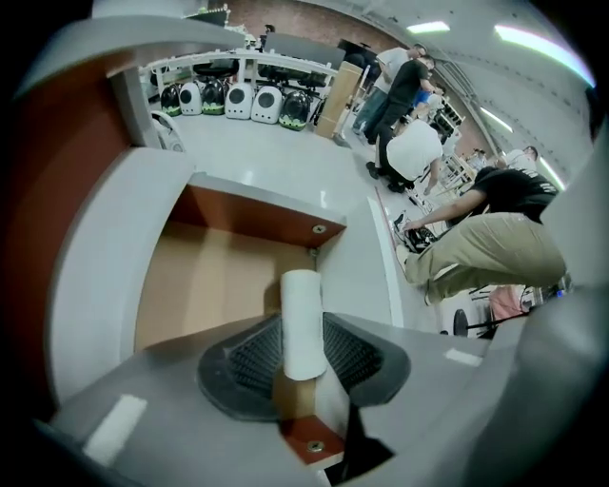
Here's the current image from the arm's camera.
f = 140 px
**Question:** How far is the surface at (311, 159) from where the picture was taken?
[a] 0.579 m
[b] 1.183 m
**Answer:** [b]

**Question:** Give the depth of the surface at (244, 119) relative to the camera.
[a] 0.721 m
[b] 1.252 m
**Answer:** [b]

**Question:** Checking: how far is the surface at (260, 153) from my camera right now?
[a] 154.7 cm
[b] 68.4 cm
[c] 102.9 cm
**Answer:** [c]

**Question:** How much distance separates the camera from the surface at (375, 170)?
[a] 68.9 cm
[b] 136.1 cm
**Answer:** [b]

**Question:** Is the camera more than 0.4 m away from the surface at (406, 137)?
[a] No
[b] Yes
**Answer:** [b]

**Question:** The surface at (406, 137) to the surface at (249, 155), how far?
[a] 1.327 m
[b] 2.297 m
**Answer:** [a]

